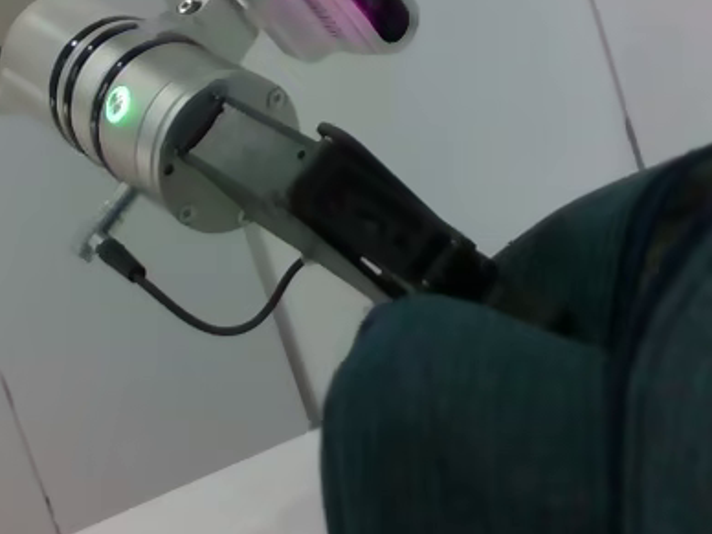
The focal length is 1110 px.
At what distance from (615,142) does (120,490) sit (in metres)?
1.057

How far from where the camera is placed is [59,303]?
1468 mm

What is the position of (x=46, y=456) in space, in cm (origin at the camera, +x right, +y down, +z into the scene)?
(-42.3, 25.9, 151.7)

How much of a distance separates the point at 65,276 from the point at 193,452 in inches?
12.29

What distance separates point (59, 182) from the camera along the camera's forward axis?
4.704 ft

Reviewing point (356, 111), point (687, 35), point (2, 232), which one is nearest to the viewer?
point (687, 35)

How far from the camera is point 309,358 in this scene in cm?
153.8

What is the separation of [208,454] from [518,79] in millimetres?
941

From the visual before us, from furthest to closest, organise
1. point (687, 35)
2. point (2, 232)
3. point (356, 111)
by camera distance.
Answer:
point (2, 232), point (356, 111), point (687, 35)

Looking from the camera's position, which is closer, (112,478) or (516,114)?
(516,114)

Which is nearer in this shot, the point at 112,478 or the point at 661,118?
the point at 661,118

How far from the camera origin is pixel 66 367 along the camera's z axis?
149.1cm

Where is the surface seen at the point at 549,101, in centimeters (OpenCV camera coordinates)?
(13.1, -11.2, 75.9)

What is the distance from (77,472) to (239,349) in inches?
11.07

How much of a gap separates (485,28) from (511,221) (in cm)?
15.3

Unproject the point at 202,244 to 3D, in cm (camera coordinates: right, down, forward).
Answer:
(-20.6, -2.9, 148.5)

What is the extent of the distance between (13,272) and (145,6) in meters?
0.392

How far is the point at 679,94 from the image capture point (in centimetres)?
63.9

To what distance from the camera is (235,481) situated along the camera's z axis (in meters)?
0.727

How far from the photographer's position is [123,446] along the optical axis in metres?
1.540

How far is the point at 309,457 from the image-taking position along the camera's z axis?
2.411 feet

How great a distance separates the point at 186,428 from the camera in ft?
5.093

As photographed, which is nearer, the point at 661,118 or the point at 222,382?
the point at 661,118
